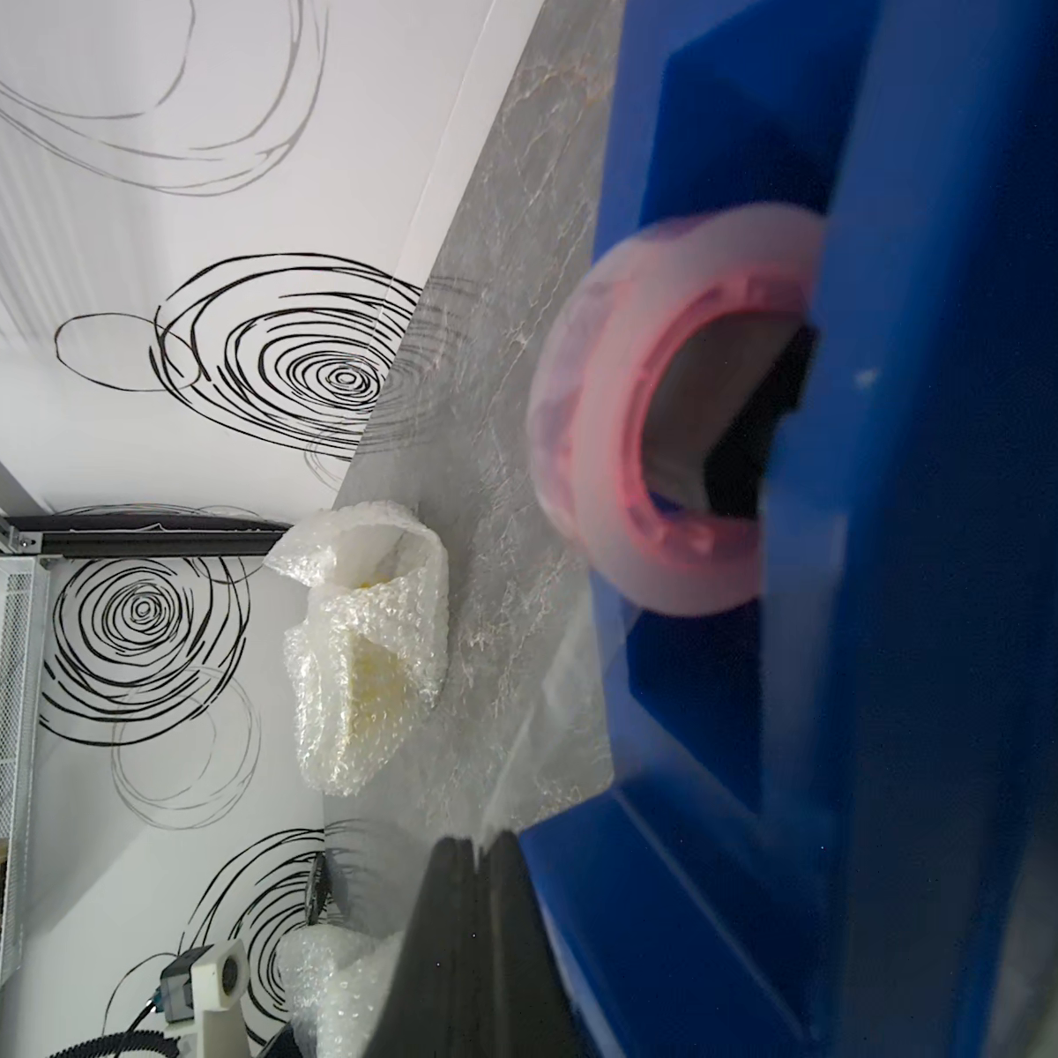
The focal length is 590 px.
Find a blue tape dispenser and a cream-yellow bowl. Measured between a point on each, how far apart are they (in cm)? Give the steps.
Blue tape dispenser: at (1017, 548), depth ~ 5.7 cm
Cream-yellow bowl: at (368, 677), depth ~ 33.2 cm
Difference in the image plane ~ 13.5 cm
Depth difference = 33.2 - 5.7 = 27.5 cm
Straight-line distance = sqrt(difference in the image plane**2 + depth difference**2) = sqrt(13.5**2 + 27.5**2) = 30.6 cm
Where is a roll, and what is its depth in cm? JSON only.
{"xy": [597, 440], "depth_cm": 6.9}
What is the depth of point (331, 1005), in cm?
37.9
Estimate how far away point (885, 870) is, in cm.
6.8
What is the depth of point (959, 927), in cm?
7.5
